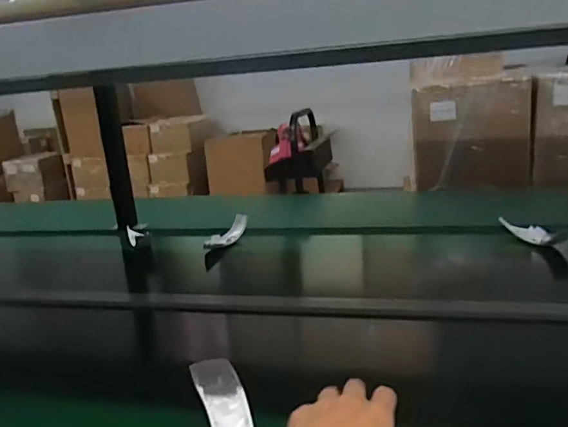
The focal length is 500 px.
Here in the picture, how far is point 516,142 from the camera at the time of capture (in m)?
1.661

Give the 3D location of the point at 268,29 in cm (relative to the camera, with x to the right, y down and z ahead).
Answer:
(-4.8, -55.4, 149.9)

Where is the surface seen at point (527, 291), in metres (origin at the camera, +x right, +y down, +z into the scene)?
(0.921, 0.297, 1.887)

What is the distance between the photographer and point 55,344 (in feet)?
4.854

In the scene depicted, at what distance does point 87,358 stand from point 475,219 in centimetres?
135.1

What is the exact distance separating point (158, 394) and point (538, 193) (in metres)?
1.441

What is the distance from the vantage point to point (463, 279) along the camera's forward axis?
1.863 metres

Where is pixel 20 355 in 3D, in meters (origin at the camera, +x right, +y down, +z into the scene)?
(-0.770, 0.414, 1.458)

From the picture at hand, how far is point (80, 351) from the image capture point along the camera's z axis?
4.943ft

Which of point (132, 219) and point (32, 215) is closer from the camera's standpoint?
point (132, 219)

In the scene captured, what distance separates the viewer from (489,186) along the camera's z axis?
1708 millimetres

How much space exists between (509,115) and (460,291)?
669 millimetres

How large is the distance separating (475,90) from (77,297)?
1.376 metres

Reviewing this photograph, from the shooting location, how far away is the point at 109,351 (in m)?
1.522

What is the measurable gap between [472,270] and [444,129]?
1.766ft

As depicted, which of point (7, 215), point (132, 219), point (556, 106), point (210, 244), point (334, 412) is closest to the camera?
point (334, 412)

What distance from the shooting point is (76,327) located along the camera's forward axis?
4.803 feet

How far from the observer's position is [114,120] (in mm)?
1358

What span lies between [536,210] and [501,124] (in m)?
0.320

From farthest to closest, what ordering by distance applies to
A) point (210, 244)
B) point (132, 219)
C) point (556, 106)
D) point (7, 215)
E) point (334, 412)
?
point (7, 215) → point (556, 106) → point (132, 219) → point (210, 244) → point (334, 412)

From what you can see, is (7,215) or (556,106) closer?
(556,106)

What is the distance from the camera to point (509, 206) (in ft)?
5.604
